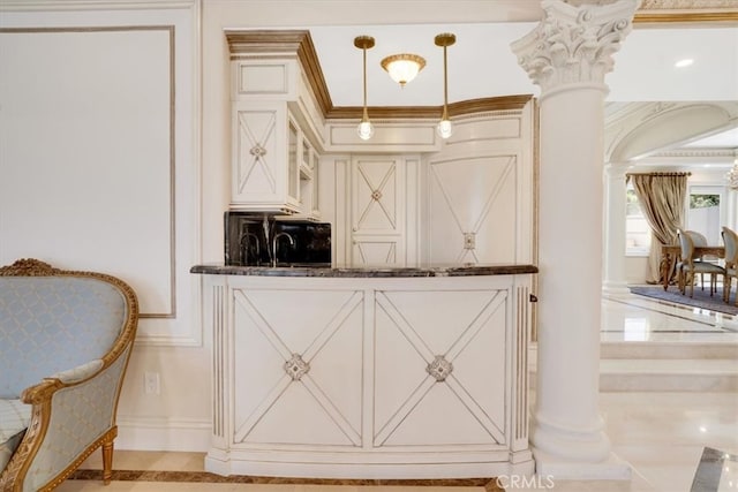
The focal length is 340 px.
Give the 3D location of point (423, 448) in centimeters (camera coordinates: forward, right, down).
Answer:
(173, 28, 102)

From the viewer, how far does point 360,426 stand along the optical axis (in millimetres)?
1729

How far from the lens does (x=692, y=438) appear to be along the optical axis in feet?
6.81

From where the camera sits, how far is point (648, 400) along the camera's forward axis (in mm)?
2584

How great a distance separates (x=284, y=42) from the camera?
2104 millimetres

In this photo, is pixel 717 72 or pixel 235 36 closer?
pixel 235 36

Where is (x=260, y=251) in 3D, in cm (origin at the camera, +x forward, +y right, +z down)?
(262, -83, 4)

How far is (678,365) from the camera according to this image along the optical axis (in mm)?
2891

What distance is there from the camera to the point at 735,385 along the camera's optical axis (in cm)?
272

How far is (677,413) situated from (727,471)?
68cm

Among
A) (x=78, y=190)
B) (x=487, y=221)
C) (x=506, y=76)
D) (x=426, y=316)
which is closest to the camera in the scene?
(x=426, y=316)

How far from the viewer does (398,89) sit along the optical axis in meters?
3.14

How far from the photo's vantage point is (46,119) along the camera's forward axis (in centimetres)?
200

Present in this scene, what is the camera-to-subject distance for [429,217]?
3.72m

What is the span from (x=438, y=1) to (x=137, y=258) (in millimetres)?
2334

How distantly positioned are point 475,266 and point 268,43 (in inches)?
70.9

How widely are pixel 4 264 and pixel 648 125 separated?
757 centimetres

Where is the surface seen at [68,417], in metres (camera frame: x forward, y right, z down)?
(1.43, -1.25, 0.72)

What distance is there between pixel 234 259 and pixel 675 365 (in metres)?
3.63

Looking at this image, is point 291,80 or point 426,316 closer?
point 426,316

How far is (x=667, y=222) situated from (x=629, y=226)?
2.28 feet

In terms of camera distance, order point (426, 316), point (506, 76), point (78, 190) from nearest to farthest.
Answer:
point (426, 316) < point (78, 190) < point (506, 76)

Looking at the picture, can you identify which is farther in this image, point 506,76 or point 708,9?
point 506,76
